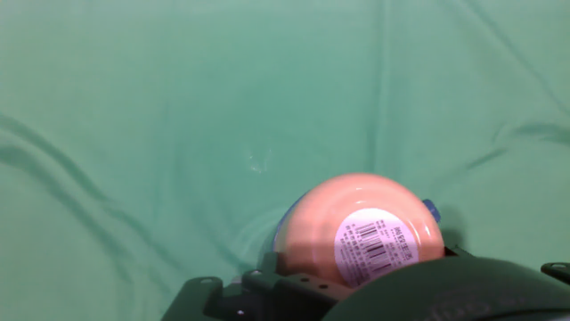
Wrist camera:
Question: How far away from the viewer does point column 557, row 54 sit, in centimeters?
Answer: Depth: 33 cm.

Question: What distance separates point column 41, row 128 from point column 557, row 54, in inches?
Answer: Just about 16 in.

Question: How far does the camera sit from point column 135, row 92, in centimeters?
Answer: I'd estimate 32 cm.

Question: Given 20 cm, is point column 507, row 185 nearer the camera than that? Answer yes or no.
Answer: No

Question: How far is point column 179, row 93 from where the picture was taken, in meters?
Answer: Around 0.32 m.

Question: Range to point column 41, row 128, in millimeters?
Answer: It's 313 mm away.

